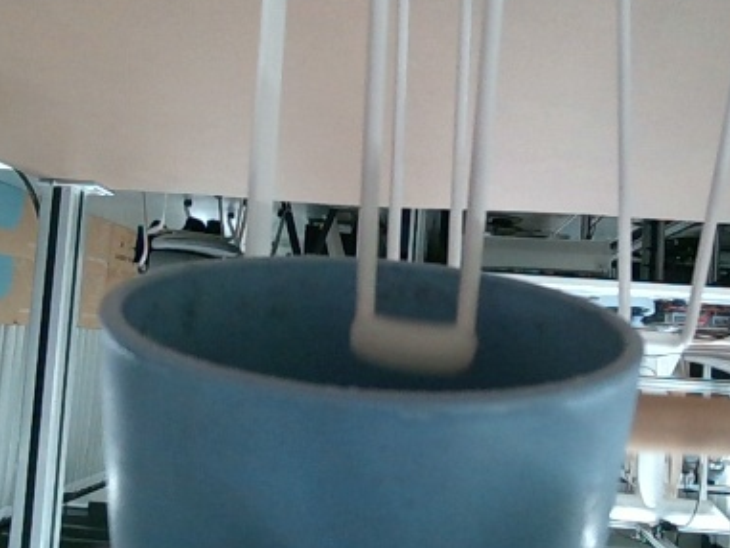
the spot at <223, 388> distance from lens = 0.08 m
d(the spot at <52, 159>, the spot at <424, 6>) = 0.54 m
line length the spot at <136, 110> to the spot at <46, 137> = 0.15 m
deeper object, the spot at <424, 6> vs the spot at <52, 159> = the spot at <52, 159>
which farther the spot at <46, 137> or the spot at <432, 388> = the spot at <46, 137>
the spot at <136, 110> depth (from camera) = 0.56 m
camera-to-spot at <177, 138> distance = 0.64 m
